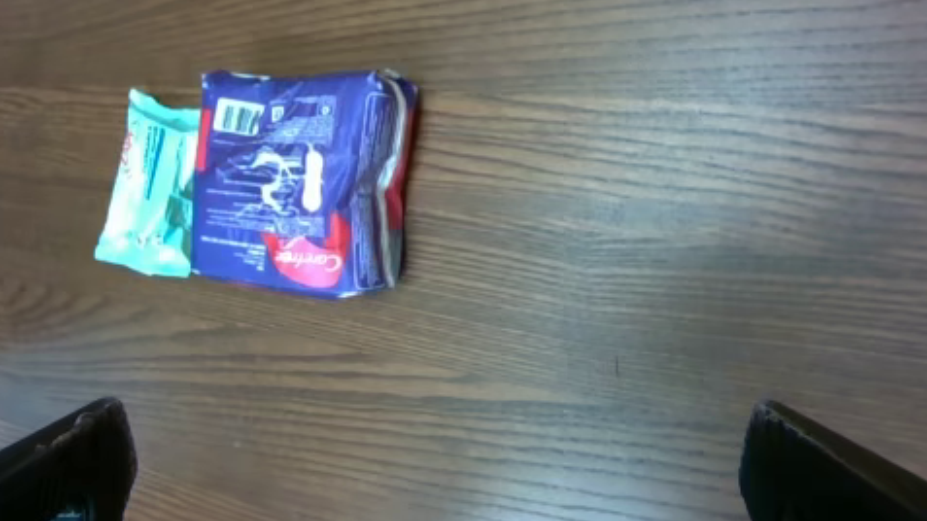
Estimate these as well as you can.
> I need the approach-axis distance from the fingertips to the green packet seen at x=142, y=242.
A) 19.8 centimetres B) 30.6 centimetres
B
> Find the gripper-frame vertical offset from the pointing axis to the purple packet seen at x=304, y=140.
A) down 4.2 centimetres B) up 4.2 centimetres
A
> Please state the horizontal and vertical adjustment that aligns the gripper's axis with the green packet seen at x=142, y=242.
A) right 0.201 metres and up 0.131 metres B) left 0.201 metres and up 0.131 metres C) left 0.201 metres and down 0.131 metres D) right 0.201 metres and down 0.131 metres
C
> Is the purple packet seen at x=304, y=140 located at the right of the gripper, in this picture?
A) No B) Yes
A
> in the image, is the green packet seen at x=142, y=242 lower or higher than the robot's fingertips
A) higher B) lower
A
